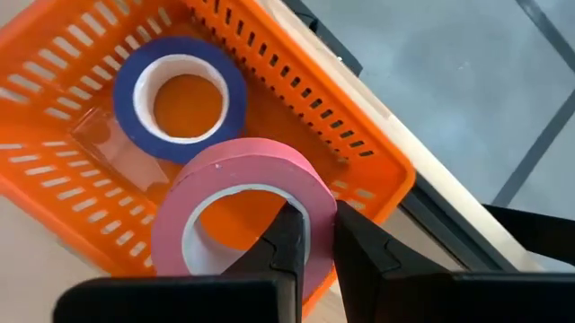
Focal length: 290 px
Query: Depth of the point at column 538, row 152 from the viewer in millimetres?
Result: Roughly 1236 mm from the viewpoint.
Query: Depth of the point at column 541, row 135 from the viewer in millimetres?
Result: Roughly 1240 mm from the viewpoint.
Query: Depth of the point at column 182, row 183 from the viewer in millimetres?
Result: Roughly 85 mm from the viewpoint.
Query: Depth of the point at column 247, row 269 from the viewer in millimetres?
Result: Roughly 60 mm from the viewpoint.
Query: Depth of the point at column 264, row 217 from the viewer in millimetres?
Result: Roughly 173 mm from the viewpoint.
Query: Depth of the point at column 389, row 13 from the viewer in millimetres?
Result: Roughly 1091 mm from the viewpoint.
